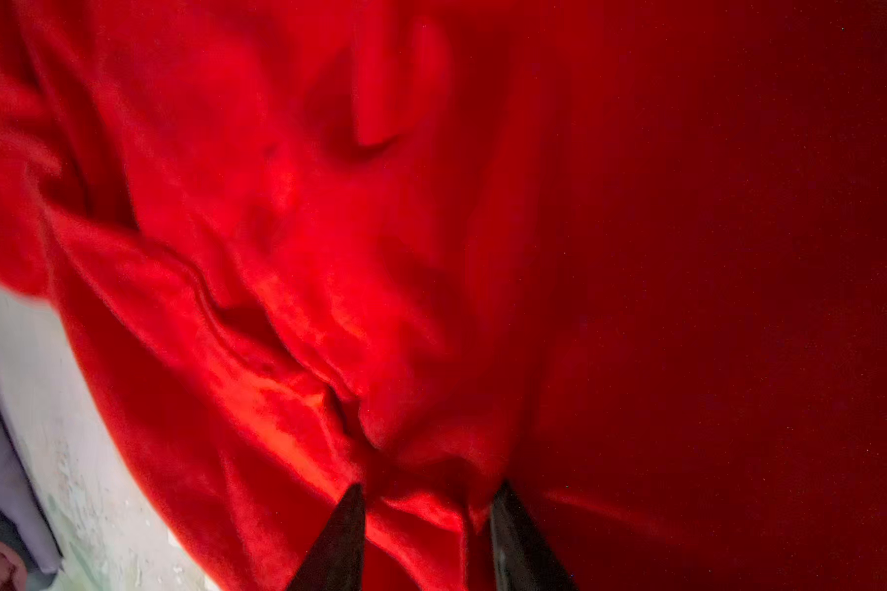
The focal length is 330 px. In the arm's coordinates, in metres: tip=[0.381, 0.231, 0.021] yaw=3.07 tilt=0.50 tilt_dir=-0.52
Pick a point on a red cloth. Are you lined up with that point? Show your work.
Red cloth: pixel (419, 249)
Spot straight below the gripper: (421, 490)
Offset right in the picture ≈ -0.002 m
Offset up in the picture ≈ 0.065 m
Picture right, in the arm's axes = (cos(yaw), sin(yaw)) = (cos(3.07), sin(3.07)) = (-0.997, 0.072)
Picture up, in the arm's axes = (-sin(yaw), cos(yaw)) = (-0.072, -0.997)
Move = offset right · picture right + offset up · picture up = -0.002 · (-0.997, 0.072) + 0.065 · (-0.072, -0.997) = (-0.003, -0.065) m
Goal = tip + move = (0.381, 0.231) + (-0.003, -0.065) = (0.378, 0.166) m
Length of the move = √((-0.003)² + (-0.065)²) = 0.065 m
Lined up (within 0.02 m)? 0.065 ≥ 0.02, so no
